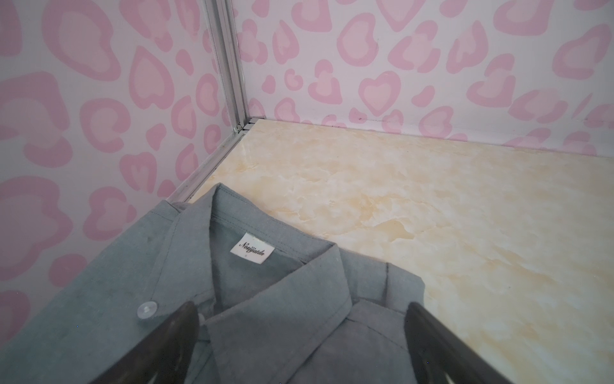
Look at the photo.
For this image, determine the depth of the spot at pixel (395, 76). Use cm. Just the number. 38.1
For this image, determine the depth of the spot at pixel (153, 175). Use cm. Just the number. 32.8
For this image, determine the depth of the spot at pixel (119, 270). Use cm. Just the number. 18.3
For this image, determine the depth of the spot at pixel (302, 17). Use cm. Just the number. 36.6
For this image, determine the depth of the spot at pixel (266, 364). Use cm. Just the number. 13.3
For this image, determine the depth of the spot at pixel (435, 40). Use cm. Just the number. 33.7
